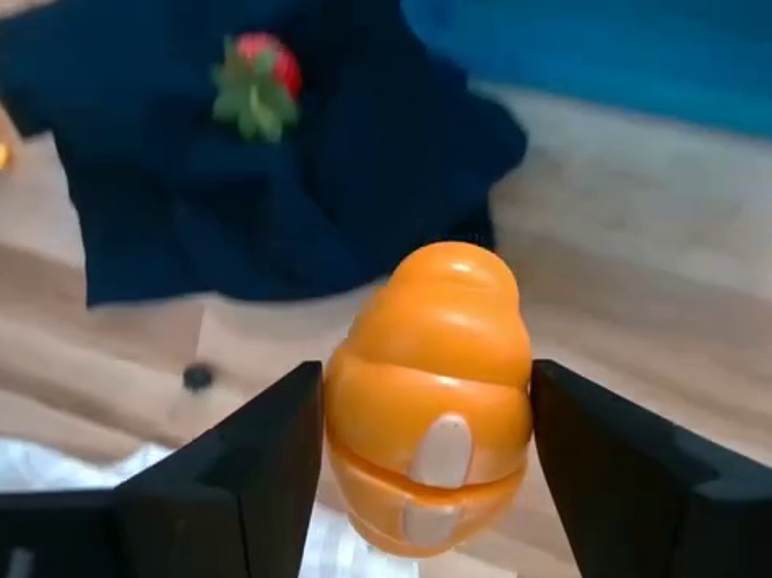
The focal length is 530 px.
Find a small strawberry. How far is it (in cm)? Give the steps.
Position in the image: (252, 81)
Opposite edges: (216, 85), (299, 89)
Span in the image = √((299 - 216)² + (89 - 85)²) = 83 px
Real span ≈ 3.5 cm
Depth = focal length · real span / span in the image = 530 · 3.5 / 83 = 22.3 cm
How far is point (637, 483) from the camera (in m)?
0.067
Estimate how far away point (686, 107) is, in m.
0.222
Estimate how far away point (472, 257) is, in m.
0.110
